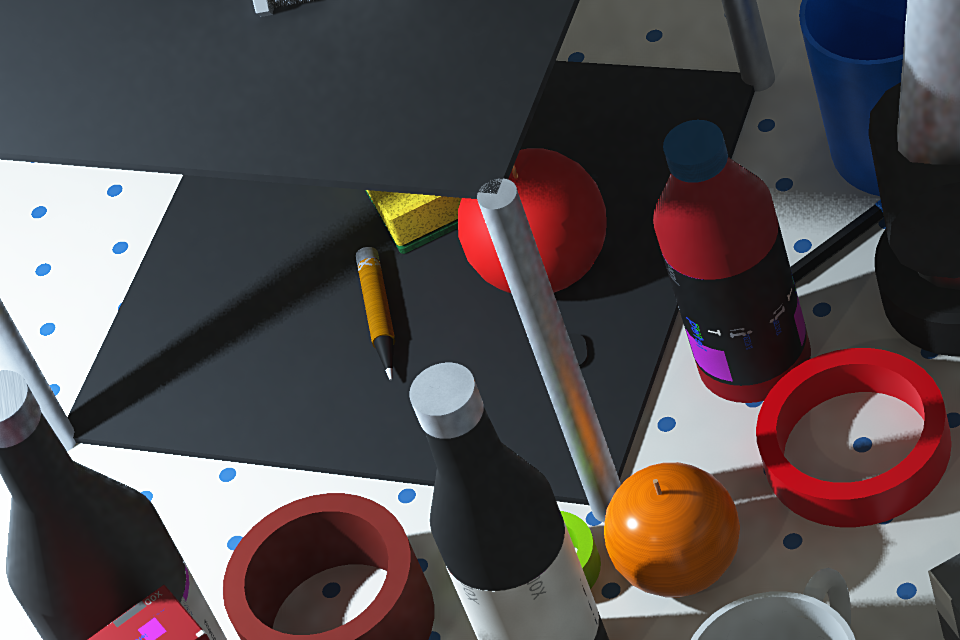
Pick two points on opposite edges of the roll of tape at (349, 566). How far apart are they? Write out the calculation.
Actual size: about 10.1 cm
Edge pixels: (227, 566), (420, 566)
Size in pixels = 420 - 227 = 193 px
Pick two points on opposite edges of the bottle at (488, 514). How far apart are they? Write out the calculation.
Actual size: about 5.9 cm
Edge pixels: (433, 536), (551, 490)
Size in pixels = sqrt((551 - 433)^2 + (536 - 490)^2) = 127 px
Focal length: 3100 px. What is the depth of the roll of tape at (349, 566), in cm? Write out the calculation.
Distance = focal length * actual size / size in pixels = 3100 * 10.1 / 193 = 162.2 cm
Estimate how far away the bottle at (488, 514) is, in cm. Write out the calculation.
Distance = focal length * actual size / size in pixels = 3100 * 5.9 / 127 = 144.0 cm
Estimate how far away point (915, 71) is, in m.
1.501
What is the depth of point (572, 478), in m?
1.625
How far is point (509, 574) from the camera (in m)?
1.443
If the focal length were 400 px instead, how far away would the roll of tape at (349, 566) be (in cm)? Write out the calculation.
Distance = focal length * actual size / size in pixels = 400 * 10.1 / 193 = 20.9 cm
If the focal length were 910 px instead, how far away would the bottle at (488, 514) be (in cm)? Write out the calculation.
Distance = focal length * actual size / size in pixels = 910 * 5.9 / 127 = 42.3 cm
